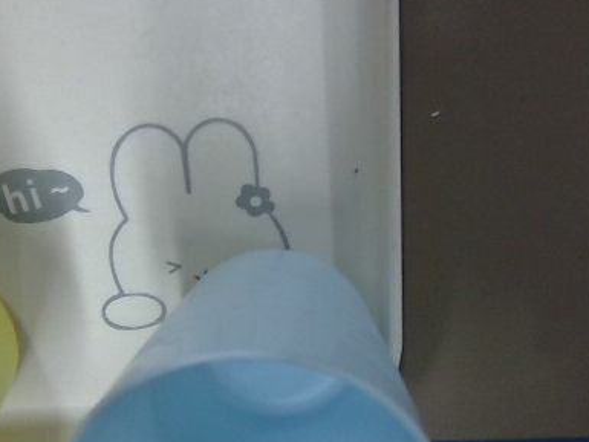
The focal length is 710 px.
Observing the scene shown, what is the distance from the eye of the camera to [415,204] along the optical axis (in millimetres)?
204

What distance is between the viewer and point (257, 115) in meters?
0.20

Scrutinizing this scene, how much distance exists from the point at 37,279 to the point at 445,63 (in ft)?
0.44

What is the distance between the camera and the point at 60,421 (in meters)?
0.23

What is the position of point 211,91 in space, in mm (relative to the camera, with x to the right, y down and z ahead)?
(-22, -35, 194)

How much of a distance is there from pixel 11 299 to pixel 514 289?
0.15m

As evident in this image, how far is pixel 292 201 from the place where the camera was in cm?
20.3

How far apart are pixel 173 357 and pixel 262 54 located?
0.297 ft

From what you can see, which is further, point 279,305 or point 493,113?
point 493,113

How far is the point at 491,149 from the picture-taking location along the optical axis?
7.79 inches

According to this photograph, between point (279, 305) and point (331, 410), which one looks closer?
point (279, 305)

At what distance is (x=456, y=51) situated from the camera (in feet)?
0.62

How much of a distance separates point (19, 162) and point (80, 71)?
32 mm

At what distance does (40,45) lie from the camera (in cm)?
19.1

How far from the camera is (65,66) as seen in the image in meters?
0.19

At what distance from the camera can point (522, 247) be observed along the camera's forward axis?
206mm

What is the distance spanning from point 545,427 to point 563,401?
0.035 ft

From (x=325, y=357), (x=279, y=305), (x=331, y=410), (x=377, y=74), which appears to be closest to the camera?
(x=325, y=357)

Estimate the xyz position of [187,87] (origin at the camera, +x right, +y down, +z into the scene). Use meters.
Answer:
(-0.029, -0.036, 0.194)

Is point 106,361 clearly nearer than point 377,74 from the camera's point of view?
No

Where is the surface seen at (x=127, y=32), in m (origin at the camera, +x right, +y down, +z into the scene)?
(-0.044, -0.050, 0.190)

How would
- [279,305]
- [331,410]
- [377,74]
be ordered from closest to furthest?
[279,305]
[377,74]
[331,410]

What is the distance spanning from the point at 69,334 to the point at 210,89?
3.45 inches
